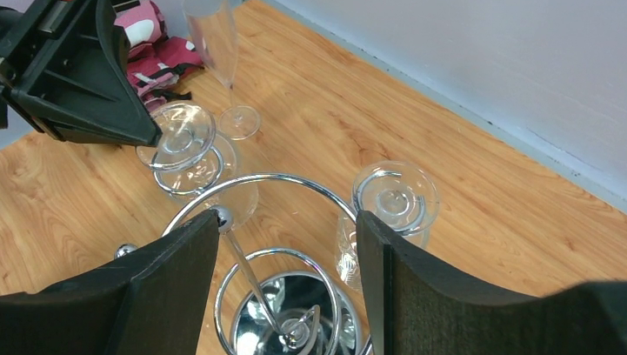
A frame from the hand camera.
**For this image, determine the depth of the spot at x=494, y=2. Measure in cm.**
47.5

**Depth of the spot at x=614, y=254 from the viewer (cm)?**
46.5

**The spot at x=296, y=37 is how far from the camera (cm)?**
69.8

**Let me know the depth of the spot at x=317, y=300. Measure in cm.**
42.8

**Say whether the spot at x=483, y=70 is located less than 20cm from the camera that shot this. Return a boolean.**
False

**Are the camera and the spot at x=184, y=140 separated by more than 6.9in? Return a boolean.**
True

